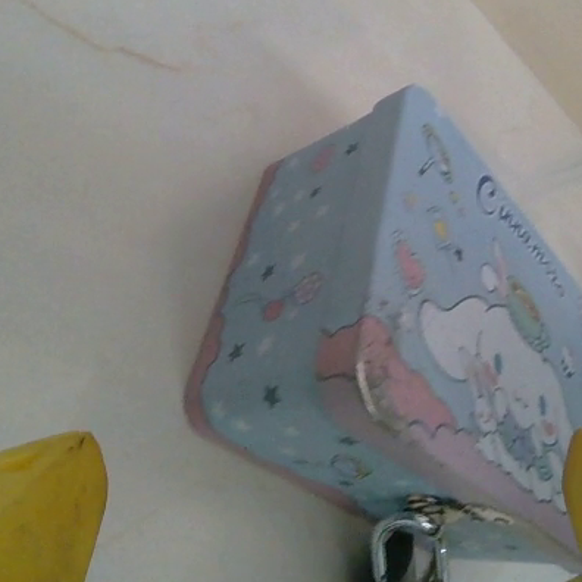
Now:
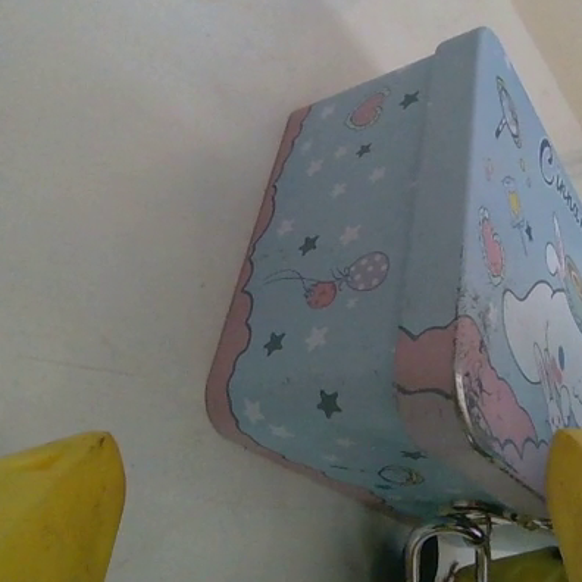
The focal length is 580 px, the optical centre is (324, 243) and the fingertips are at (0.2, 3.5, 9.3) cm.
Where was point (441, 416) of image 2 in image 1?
[347, 396]
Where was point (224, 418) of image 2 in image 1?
[198, 417]
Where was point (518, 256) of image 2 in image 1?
[442, 273]
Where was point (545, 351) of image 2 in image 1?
[476, 356]
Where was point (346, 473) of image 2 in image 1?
[308, 469]
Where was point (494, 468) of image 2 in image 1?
[401, 443]
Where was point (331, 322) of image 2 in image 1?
[277, 331]
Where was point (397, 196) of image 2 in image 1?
[333, 227]
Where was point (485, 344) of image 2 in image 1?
[394, 341]
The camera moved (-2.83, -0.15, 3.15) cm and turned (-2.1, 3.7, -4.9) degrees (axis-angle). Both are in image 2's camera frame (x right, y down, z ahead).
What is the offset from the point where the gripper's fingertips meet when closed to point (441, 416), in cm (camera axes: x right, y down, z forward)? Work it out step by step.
Match in image 1: (347, 396)
Lens distortion: small
Corrected for the turn = (347, 396) rotated by (2.1, -3.7, 4.9) degrees = (297, 373)
Parallax in x = 297 − 441 = -144 px
Pixels from centre = 297 − 324 = -27 px
Depth = (focal length × move right − pixels from centre × move ahead) ÷ parallax = (580 × (-2.83) − (-27) × 3.15) ÷ (-144) = (-1641.4 − (-85.05)) ÷ (-144) = -1556.35 ÷ (-144) = 10.8 cm
Right of the camera = (x − centre x) × depth ÷ focal length = (441 − 324) × 10.8 ÷ 580 = 2.2 cm
Down from the camera = (y − centre y) × depth ÷ focal length = (416 − 243) × 10.8 ÷ 580 = 3.2 cm
From the fingertips = (right, down, depth) − fingertips = (2.2, 3.2, 10.8) − (0.2, 3.5, 9.3) = (2.0, -0.3, 1.5) cm
Between the fingers? maybe
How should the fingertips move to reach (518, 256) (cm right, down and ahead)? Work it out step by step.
Match in image 1: (442, 273)
Lens distortion: small
Corrected for the turn = (442, 273) rotated by (2.1, -3.7, 4.9) degrees = (401, 260)
Parallax in x = 401 − 518 = -117 px
Pixels from centre = 401 − 324 = 77 px
Depth = (focal length × move right − pixels from centre × move ahead) ÷ parallax = (580 × (-2.83) − 77 × 3.15) ÷ (-117) = (-1641.4 − 242.55) ÷ (-117) = -1883.95 ÷ (-117) = 16.1 cm
Right of the camera = (x − centre x) × depth ÷ focal length = (518 − 324) × 16.1 ÷ 580 = 5.4 cm
Down from the camera = (y − centre y) × depth ÷ focal length = (256 − 243) × 16.1 ÷ 580 = 0.4 cm
From the fingertips = (right, down, depth) − fingertips = (5.4, 0.4, 16.1) − (0.2, 3.5, 9.3) = (5.2, -3.1, 6.8) cm
Between the fingers? no
